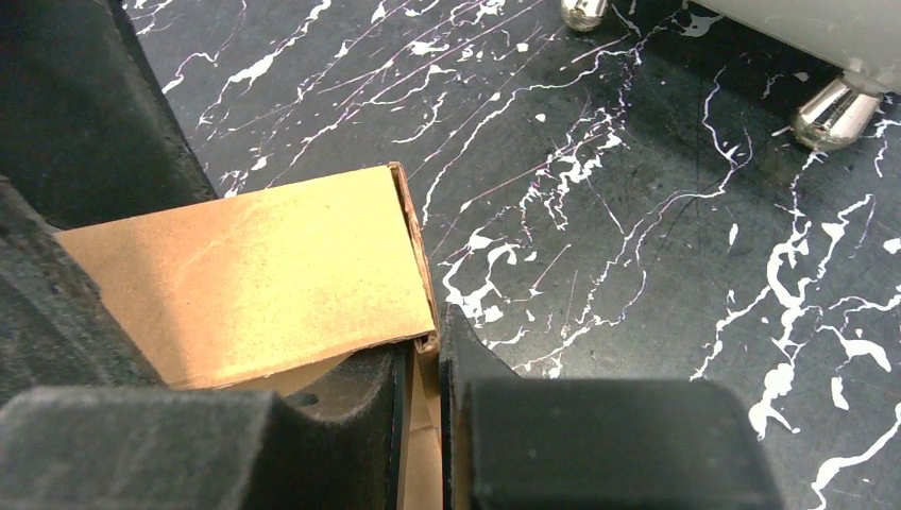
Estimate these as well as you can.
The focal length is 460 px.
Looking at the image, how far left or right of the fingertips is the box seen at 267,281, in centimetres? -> left 3.3 cm
